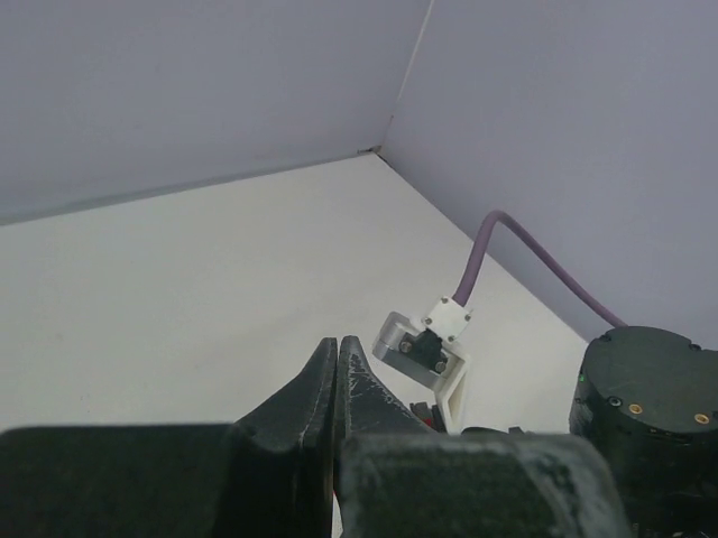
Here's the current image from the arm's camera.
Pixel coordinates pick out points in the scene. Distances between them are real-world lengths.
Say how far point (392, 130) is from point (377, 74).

Somewhere around 13 cm.

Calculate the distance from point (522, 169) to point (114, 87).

About 55 cm apart.

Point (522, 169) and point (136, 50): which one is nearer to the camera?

Point (136, 50) is nearer the lens.

